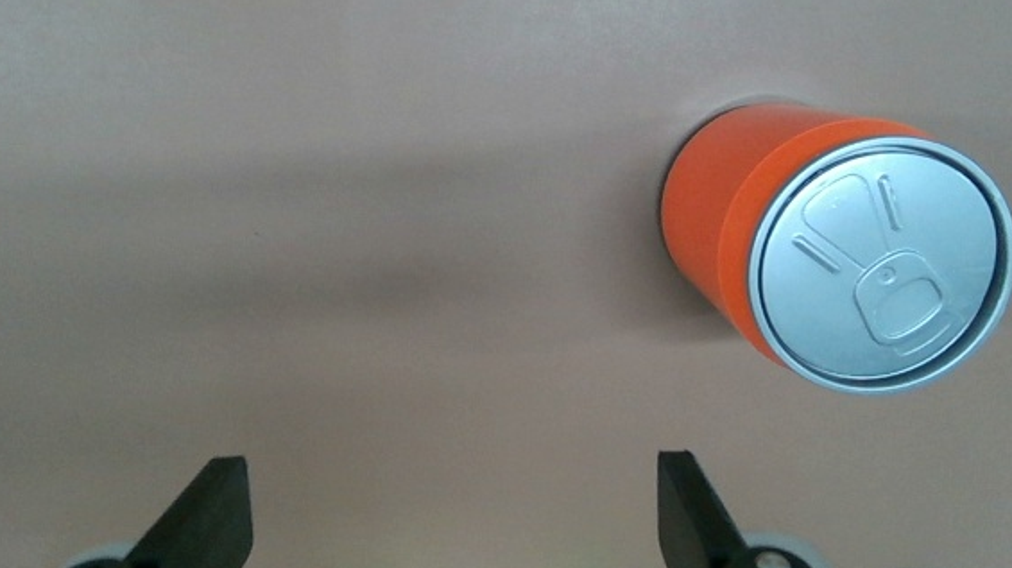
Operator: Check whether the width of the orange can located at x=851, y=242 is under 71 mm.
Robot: no
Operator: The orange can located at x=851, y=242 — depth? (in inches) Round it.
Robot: about 17 in
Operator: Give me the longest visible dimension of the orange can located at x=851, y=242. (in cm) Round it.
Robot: about 25 cm
